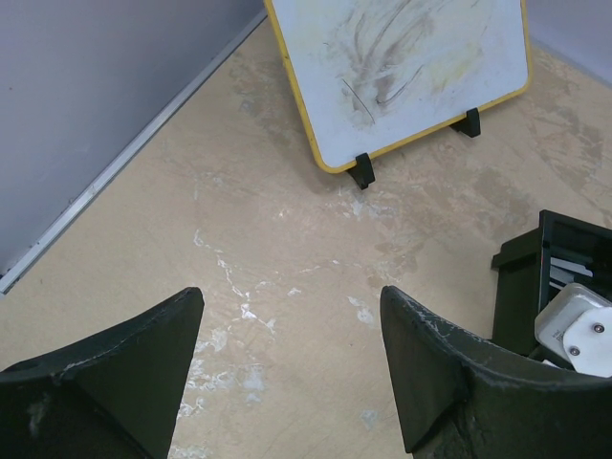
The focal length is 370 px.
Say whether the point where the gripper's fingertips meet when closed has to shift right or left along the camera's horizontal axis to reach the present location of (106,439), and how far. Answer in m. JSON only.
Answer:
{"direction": "left", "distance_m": 0.034}

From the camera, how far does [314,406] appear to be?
13.17 inches

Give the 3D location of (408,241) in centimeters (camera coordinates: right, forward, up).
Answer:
(10.4, 39.4, -0.9)

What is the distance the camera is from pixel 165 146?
394 mm

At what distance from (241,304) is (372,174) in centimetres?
18.2

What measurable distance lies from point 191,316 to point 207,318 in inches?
8.96

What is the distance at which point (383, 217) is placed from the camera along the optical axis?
0.399 meters

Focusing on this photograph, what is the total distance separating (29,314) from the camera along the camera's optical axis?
13.01 inches

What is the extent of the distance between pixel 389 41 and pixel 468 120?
4.91 inches

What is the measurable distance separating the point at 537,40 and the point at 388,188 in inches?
13.10

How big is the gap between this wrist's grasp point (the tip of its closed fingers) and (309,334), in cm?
21.7

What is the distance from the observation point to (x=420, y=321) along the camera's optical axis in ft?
0.337

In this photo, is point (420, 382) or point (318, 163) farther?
point (318, 163)

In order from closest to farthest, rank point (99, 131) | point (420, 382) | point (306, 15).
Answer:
point (420, 382), point (306, 15), point (99, 131)

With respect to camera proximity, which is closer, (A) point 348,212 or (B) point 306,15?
(B) point 306,15

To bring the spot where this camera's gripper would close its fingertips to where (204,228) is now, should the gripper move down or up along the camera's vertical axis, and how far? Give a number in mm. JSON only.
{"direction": "up", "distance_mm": 30}

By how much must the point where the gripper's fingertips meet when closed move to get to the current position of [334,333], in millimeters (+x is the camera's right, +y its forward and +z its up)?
(31, 208, -71)

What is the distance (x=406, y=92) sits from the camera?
0.385 meters

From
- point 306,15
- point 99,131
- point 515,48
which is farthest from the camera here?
point 515,48

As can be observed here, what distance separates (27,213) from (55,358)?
34.5 cm

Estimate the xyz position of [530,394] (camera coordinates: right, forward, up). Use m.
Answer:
(0.030, 0.050, -0.022)

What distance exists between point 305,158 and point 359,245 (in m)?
0.112

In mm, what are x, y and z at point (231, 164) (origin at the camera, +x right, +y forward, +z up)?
(-84, 397, 72)

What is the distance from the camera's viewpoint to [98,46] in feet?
1.011

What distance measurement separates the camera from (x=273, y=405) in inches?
13.03

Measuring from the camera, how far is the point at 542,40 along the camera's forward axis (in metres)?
0.510

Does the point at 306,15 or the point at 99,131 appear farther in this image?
the point at 99,131
